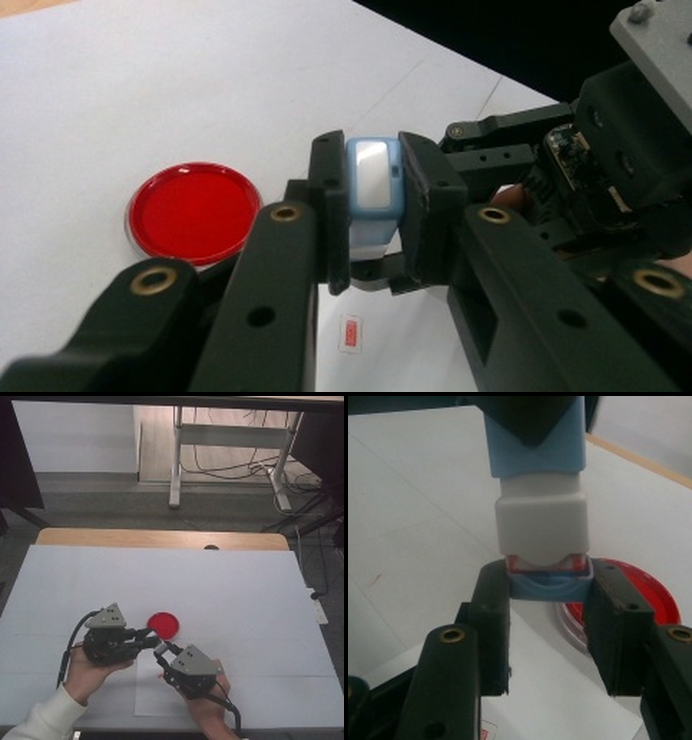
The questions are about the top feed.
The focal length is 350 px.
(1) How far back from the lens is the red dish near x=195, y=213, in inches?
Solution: 8.4 inches.
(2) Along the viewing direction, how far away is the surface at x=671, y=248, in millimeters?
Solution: 123 millimeters.
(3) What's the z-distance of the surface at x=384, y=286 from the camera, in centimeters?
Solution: 14.5 centimeters.
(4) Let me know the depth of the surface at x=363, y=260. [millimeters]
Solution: 138 millimeters.
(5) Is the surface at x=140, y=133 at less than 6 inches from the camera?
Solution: No.
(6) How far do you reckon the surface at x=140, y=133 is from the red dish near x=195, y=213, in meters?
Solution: 0.094 meters.
